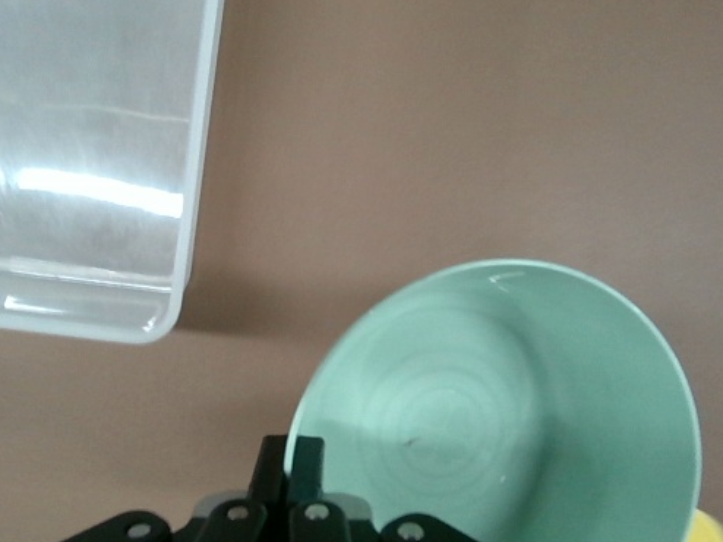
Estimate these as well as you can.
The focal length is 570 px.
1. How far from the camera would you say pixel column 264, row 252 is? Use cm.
Approx. 30.2 centimetres
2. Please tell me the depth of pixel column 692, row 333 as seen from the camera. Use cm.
Approx. 34.9 centimetres
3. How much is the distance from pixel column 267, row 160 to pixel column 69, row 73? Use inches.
Approx. 4.3 inches
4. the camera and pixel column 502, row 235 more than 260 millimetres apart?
Yes
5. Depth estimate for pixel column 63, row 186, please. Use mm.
Approx. 281 millimetres
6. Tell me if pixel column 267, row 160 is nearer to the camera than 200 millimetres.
No
